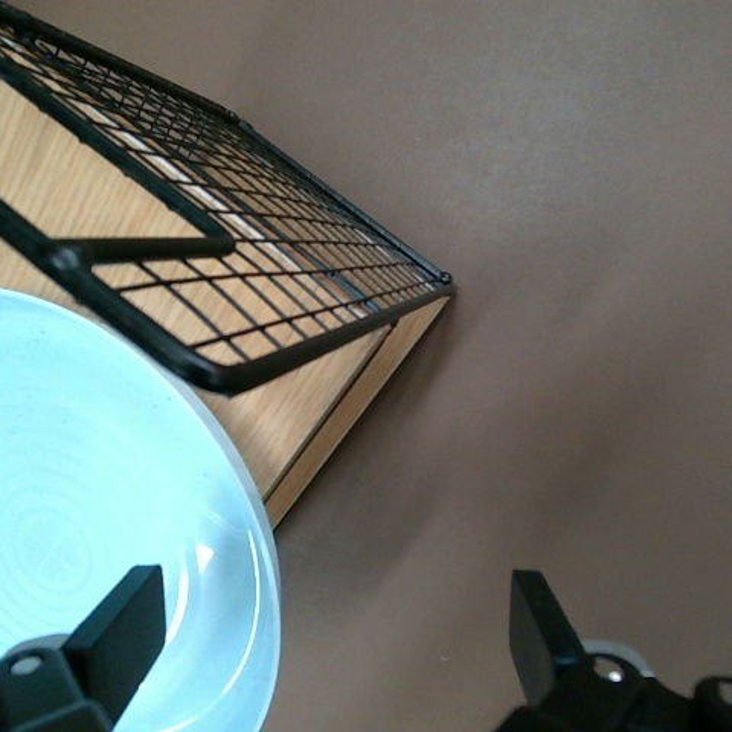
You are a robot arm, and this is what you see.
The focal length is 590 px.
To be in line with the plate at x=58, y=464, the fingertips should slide 0.095 m left.
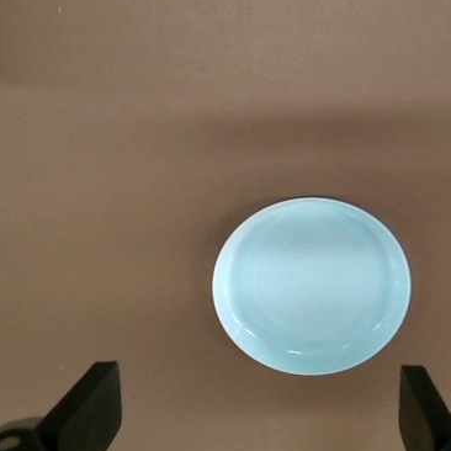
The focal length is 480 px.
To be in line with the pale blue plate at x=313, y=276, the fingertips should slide 0.030 m right.
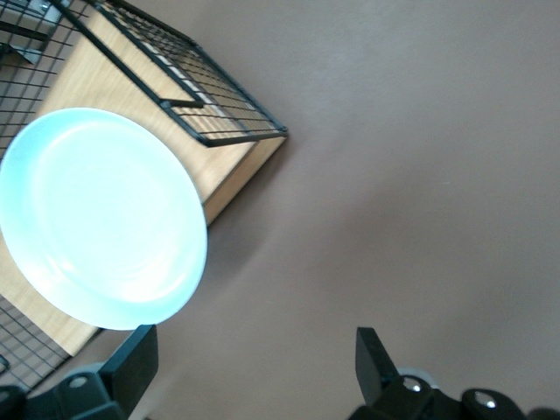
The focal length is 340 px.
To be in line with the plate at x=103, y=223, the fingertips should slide 0.145 m left.
